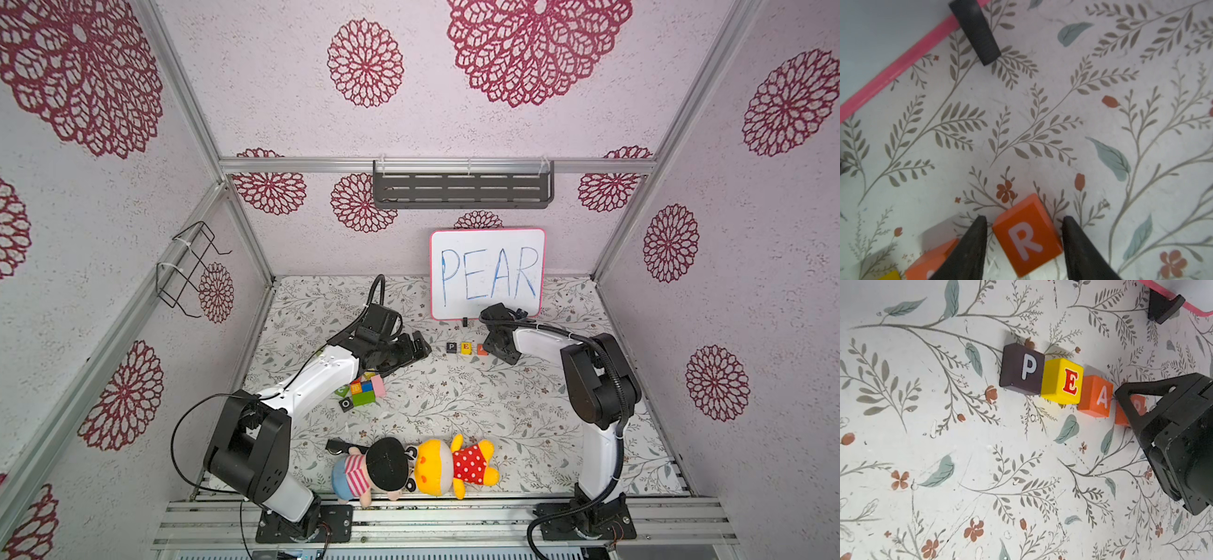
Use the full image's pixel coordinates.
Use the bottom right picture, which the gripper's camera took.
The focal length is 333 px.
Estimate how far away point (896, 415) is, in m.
0.206
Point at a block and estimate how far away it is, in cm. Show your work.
Pixel: (1098, 398)
Edges: (1092, 416), (1101, 377)
Apparent size = √((1101 − 1092)² + (416 − 377)²) = 40 px
True size ≈ 3.4 cm
Distance from the camera = focal length × true size / apparent size = 333 × 3.4 / 40 = 28.3 cm
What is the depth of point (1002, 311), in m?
0.249
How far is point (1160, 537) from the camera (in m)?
0.435
